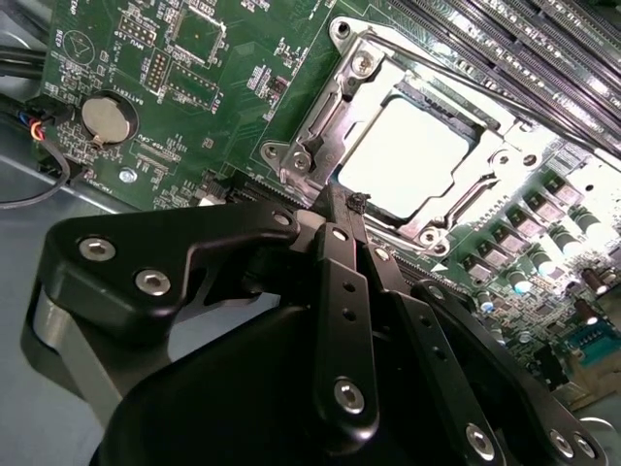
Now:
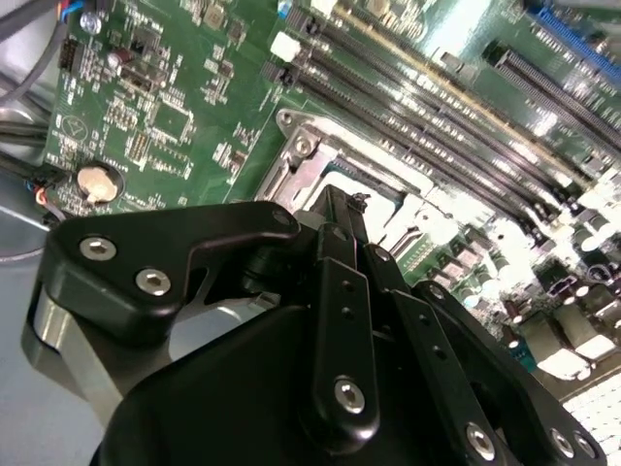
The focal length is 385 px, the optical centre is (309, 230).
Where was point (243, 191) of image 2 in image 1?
[282, 129]
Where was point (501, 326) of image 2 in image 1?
[574, 301]
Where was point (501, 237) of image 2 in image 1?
[590, 187]
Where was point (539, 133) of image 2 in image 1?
out of view
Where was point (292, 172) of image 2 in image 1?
[346, 100]
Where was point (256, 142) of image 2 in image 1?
[302, 63]
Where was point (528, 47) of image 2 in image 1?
out of view
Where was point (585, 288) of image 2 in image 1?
out of view
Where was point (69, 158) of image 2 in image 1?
[72, 88]
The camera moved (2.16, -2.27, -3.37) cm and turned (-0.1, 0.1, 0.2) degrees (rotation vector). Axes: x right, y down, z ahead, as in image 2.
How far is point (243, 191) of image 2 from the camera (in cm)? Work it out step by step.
In image 1: (282, 129)
Lens distortion: small
Without the rotation = (282, 129) rotated by (0.1, -0.1, -0.2) degrees = (281, 128)
Shift in y = 128 - 191 = -63 px
Pixels from centre = 128 - 230 = -102 px
Depth = (focal length * move down - pixels from centre * move ahead) / shift = (385 * (-2.27) - (-102) * (-3.37)) / (-63) = (-873.95 - 343.74) / (-63) = -1217.69 / (-63) = 19.3 cm
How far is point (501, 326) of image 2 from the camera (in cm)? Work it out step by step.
In image 1: (574, 301)
Lens distortion: small
Without the rotation = (574, 301) rotated by (0.1, -0.1, -0.2) degrees = (573, 299)
Shift in x = 573 - 501 = 72 px
Pixels from centre = 573 - 309 = 264 px
Depth = (focal length * move right - pixels from centre * move ahead) / shift = (385 * 2.16 - 264 * (-3.37)) / 72 = (831.6 - (-889.68)) / 72 = 1721.28 / 72 = 23.9 cm
